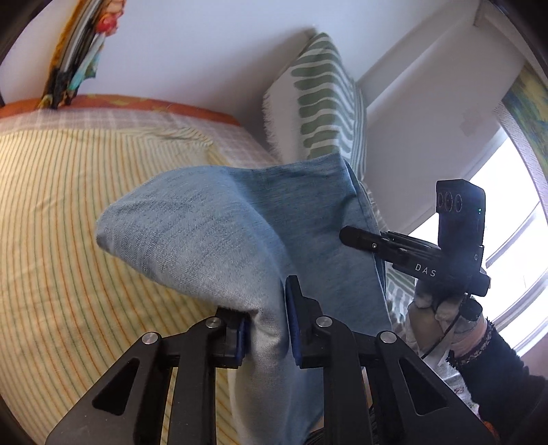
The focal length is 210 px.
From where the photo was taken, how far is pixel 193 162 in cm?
29.9

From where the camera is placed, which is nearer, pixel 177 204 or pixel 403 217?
pixel 177 204

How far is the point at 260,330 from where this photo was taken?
84 mm

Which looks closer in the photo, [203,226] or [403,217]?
[203,226]

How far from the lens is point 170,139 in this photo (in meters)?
0.299

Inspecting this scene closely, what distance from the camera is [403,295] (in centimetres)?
68.8

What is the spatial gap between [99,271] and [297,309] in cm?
16.1

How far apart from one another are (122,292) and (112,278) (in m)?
0.015

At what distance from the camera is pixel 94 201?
0.511ft

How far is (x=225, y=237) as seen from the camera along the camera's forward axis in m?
0.097

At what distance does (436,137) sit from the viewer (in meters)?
0.857

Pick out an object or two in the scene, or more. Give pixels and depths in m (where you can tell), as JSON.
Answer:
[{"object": "pants", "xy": [239, 233], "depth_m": 0.101}, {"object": "window", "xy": [507, 219]}, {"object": "yellow striped sheet", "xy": [51, 212]}]

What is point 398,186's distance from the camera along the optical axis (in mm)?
1095

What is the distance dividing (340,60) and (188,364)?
720 mm

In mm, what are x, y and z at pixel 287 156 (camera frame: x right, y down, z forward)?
(44, -190, 541)

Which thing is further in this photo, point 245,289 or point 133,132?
point 133,132

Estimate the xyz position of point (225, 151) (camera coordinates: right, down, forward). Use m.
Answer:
(-0.089, -0.147, 0.386)

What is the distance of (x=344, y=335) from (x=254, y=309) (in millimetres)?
39
